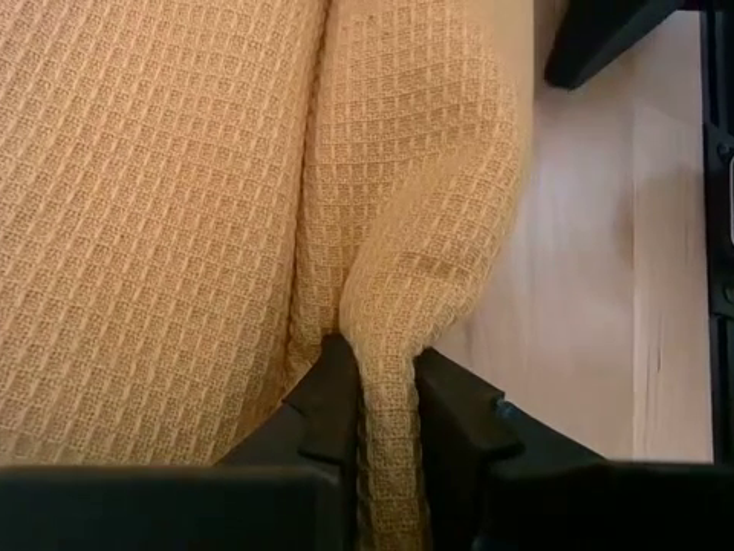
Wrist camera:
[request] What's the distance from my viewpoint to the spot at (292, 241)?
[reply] 12.3 cm
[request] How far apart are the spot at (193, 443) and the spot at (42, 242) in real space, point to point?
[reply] 5.3 cm
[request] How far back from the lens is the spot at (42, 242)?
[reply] 9.6 cm
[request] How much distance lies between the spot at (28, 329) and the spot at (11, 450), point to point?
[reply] 2.3 cm
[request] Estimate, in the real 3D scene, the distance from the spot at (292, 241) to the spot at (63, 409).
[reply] 6.2 cm
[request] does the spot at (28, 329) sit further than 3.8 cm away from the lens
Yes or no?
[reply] yes
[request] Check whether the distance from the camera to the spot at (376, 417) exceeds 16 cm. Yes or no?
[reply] no
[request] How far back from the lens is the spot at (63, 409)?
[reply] 9.4 cm
